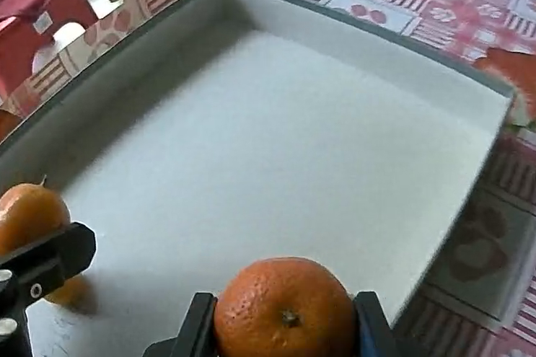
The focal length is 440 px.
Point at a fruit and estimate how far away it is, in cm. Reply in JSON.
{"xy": [283, 319], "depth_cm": 9.7}
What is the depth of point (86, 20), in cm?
104.8
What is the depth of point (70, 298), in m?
0.183
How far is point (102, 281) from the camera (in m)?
0.196
